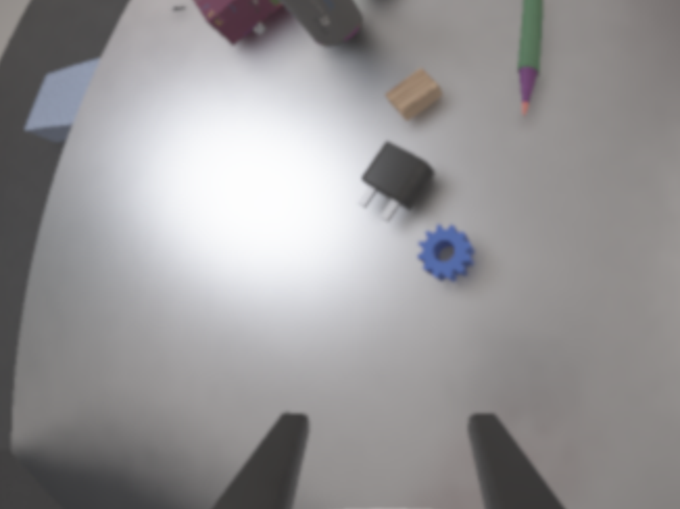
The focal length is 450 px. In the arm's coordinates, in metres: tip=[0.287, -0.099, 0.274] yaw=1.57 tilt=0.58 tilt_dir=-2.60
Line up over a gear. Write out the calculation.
Gear: pixel (439, 245)
Spot straight below the gripper: (479, 376)
Error right in the image ~ -0.026 m
Error up in the image ~ 0.091 m
Image right, in the arm's axes = (cos(yaw), sin(yaw)) = (cos(1.57), sin(1.57)) = (0.001, 1.000)
Image up, in the arm's axes = (-sin(yaw), cos(yaw)) = (-1.000, 0.001)
Move = error right * image right + error up * image up = -0.026 * (0.001, 1.000) + 0.091 * (-1.000, 0.001) = (-0.091, -0.026) m
Goal = tip + move = (0.287, -0.099) + (-0.091, -0.026) = (0.196, -0.125) m
Distance to move = sqrt((-0.091)**2 + (-0.026)**2) = 0.095 m
Lined up before the move (within 0.02 m)? 0.095 >= 0.02, so no
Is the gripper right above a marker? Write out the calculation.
Marker: pixel (530, 40)
Spot straight below the gripper: (479, 376)
Error right in the image ~ 0.054 m
Error up in the image ~ 0.253 m
Image right, in the arm's axes = (cos(yaw), sin(yaw)) = (cos(1.57), sin(1.57)) = (0.001, 1.000)
Image up, in the arm's axes = (-sin(yaw), cos(yaw)) = (-1.000, 0.001)
Move = error right * image right + error up * image up = 0.054 * (0.001, 1.000) + 0.253 * (-1.000, 0.001) = (-0.253, 0.054) m
Goal = tip + move = (0.287, -0.099) + (-0.253, 0.054) = (0.034, -0.045) m
Distance to move = sqrt((-0.253)**2 + 0.054**2) = 0.259 m
Lined up (within 0.02 m)? 0.259 >= 0.02, so no
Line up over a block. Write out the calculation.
Block: pixel (414, 94)
Spot straight below the gripper: (479, 376)
Error right in the image ~ -0.041 m
Error up in the image ~ 0.212 m
Image right, in the arm's axes = (cos(yaw), sin(yaw)) = (cos(1.57), sin(1.57)) = (0.001, 1.000)
Image up, in the arm's axes = (-sin(yaw), cos(yaw)) = (-1.000, 0.001)
Move = error right * image right + error up * image up = -0.041 * (0.001, 1.000) + 0.212 * (-1.000, 0.001) = (-0.212, -0.041) m
Goal = tip + move = (0.287, -0.099) + (-0.212, -0.041) = (0.075, -0.140) m
Distance to move = sqrt((-0.212)**2 + (-0.041)**2) = 0.216 m
Lined up before the move (within 0.02 m)? 0.216 >= 0.02, so no
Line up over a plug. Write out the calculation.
Plug: pixel (395, 178)
Spot straight below the gripper: (479, 376)
Error right in the image ~ -0.054 m
Error up in the image ~ 0.139 m
Image right, in the arm's axes = (cos(yaw), sin(yaw)) = (cos(1.57), sin(1.57)) = (0.001, 1.000)
Image up, in the arm's axes = (-sin(yaw), cos(yaw)) = (-1.000, 0.001)
Move = error right * image right + error up * image up = -0.054 * (0.001, 1.000) + 0.139 * (-1.000, 0.001) = (-0.139, -0.054) m
Goal = tip + move = (0.287, -0.099) + (-0.139, -0.054) = (0.148, -0.153) m
Distance to move = sqrt((-0.139)**2 + (-0.054)**2) = 0.149 m
Lined up before the move (within 0.02 m)? 0.149 >= 0.02, so no
